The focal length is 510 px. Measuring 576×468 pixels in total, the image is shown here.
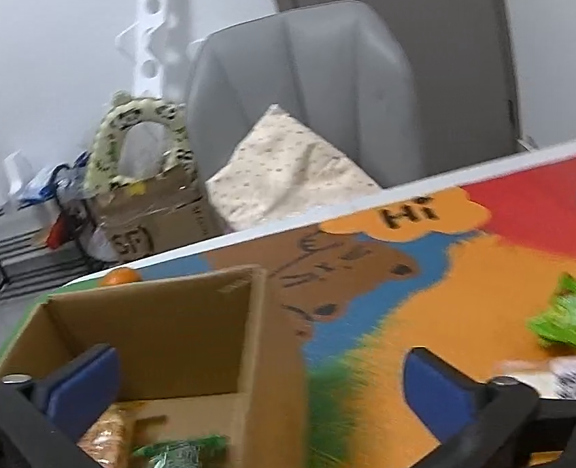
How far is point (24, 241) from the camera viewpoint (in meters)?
2.086

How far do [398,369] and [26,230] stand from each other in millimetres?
2176

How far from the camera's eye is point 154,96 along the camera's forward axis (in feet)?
5.564

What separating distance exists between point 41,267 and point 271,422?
2.198 m

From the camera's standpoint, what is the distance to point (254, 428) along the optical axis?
199 millimetres

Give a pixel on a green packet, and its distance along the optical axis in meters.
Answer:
(182,461), 0.257 meters

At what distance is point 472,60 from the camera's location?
1.850 metres

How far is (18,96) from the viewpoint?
1829 millimetres

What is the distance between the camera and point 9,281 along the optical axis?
2.181 m

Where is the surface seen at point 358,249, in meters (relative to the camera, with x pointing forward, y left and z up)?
(0.467, -0.065, -0.015)

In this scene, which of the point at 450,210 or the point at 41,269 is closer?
the point at 450,210

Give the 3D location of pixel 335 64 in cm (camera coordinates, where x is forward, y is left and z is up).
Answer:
(99.3, -9.9, 34.3)

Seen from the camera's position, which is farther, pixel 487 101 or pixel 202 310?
pixel 487 101

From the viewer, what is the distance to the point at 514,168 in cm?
51.8

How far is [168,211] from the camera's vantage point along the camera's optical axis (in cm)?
173.7

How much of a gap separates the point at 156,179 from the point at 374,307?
4.606ft

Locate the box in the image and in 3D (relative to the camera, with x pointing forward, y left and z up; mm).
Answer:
(166, 326), at (316, 77, -59)

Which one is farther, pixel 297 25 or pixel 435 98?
pixel 435 98

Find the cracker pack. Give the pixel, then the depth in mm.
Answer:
[105, 437], 281 mm

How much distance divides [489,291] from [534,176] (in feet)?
0.646
